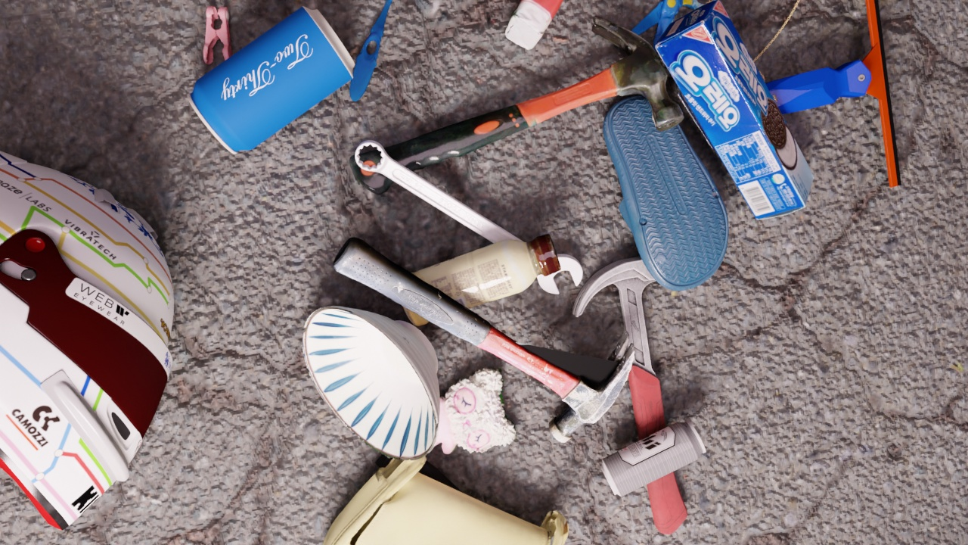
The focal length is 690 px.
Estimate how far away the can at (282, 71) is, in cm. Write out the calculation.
Edges: (206, 127), (337, 35)
Physical size ≈ 15.4 cm
Size in the image = √((337 − 206)² + (127 − 35)²) = 160 px
Distance = focal length × physical size ÷ size in the image = 690 × 15.4 ÷ 160 = 66.4 cm
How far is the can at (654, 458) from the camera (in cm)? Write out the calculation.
Edges: (606, 480), (700, 435)
Physical size ≈ 11.1 cm
Size in the image = √((700 − 606)² + (480 − 435)²) = 104 px
Distance = focal length × physical size ÷ size in the image = 690 × 11.1 ÷ 104 = 73.6 cm
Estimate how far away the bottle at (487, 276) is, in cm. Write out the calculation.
Edges: (420, 278), (550, 236)
Physical size ≈ 13.9 cm
Size in the image = √((550 − 420)² + (278 − 236)²) = 137 px
Distance = focal length × physical size ÷ size in the image = 690 × 13.9 ÷ 137 = 70.0 cm
